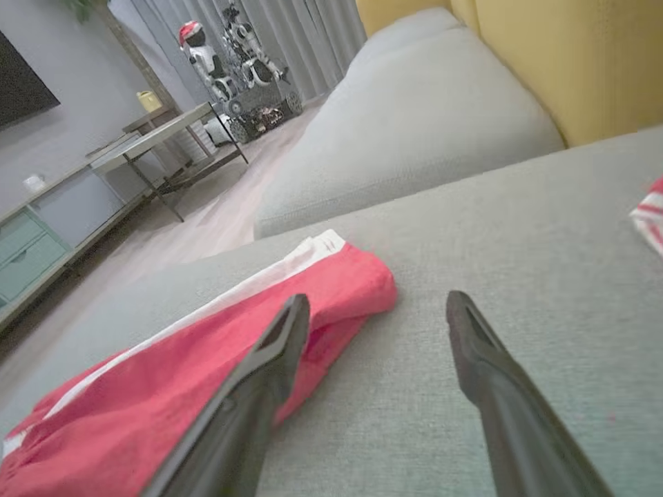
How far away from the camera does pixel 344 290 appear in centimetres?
23.7

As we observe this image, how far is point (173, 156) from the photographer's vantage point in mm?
3256

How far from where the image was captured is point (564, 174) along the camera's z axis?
28.0 centimetres

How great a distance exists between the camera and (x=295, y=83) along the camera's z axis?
11.795 ft

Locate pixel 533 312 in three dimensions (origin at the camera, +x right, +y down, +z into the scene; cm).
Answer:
(11.7, 3.7, 18.3)

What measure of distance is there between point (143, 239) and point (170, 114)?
123.6cm

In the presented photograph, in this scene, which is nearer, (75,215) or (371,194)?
(371,194)

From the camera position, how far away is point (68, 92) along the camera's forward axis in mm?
2678

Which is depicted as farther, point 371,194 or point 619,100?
point 371,194

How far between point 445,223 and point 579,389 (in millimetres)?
179

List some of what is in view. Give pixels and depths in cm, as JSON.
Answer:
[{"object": "shorts", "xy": [157, 386], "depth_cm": 25.8}]

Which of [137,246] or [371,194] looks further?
[137,246]

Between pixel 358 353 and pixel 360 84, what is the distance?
100.4 centimetres

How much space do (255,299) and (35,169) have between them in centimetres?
277.9

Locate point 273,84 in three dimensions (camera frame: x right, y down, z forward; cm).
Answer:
(-49.8, -144.5, 320.6)

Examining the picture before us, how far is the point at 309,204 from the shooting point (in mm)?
603

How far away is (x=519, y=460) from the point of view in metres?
0.054

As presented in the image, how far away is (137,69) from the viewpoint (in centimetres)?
321.6
